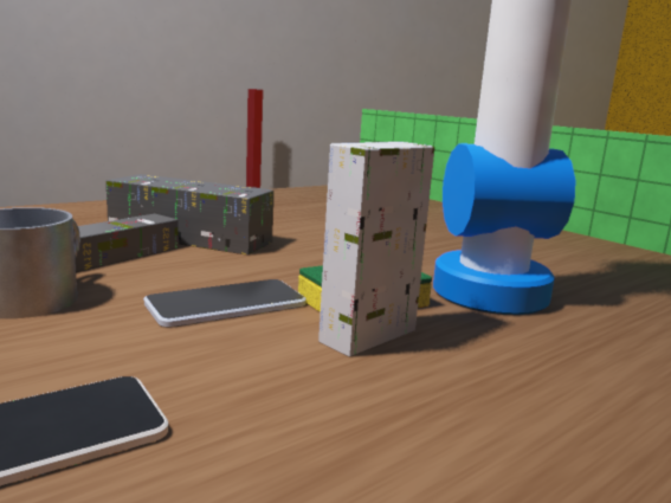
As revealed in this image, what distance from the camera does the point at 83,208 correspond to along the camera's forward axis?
0.909m

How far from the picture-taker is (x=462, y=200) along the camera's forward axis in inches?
22.64

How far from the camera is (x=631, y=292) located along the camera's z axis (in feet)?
2.185

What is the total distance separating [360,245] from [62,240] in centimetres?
26.8

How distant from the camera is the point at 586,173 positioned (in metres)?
0.939

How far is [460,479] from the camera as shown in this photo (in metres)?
0.318

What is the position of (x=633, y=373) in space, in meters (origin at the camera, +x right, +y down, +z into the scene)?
(0.240, 0.098, 0.462)

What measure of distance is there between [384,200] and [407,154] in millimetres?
42

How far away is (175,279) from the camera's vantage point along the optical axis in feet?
1.999

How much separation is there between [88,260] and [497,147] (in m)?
0.446

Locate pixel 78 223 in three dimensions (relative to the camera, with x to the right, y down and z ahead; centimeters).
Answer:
(-37.0, -4.1, 81.9)

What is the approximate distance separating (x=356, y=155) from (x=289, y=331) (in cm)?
17.0

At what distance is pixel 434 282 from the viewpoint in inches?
24.44

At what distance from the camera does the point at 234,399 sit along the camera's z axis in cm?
38.4

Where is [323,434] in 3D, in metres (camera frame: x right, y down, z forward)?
(-0.007, 0.113, 0.351)

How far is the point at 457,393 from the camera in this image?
41.2 centimetres

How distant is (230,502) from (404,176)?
27.0cm
